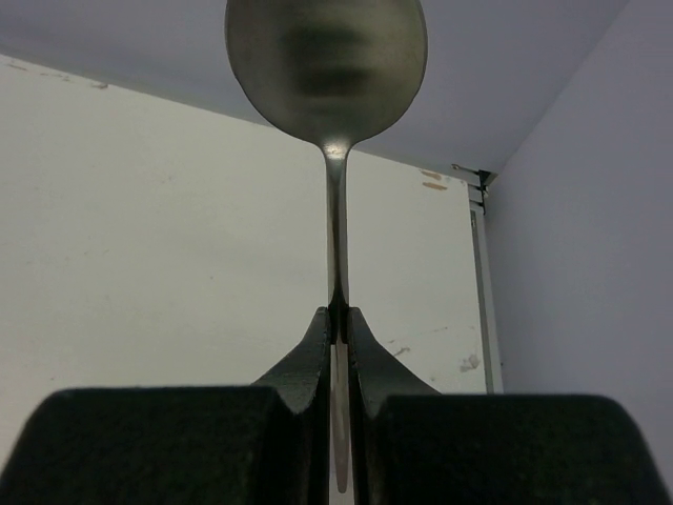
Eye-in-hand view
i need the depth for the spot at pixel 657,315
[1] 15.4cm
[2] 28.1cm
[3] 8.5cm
2
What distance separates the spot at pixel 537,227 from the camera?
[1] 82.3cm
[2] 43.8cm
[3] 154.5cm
2
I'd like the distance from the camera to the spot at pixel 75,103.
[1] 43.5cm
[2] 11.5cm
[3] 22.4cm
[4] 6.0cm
1
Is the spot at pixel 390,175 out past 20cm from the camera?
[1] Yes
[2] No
1
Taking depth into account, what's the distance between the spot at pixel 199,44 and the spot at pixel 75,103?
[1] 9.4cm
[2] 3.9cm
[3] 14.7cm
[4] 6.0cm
3
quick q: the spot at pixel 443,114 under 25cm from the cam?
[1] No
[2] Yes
1
